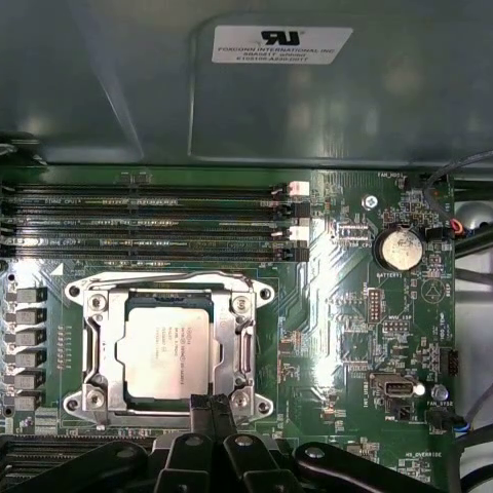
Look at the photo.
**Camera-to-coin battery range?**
20 centimetres, roughly.

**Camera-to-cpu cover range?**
20 centimetres, roughly.

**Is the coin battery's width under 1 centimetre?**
No.

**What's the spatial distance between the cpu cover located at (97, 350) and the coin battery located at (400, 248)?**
Best guess: 16 centimetres.

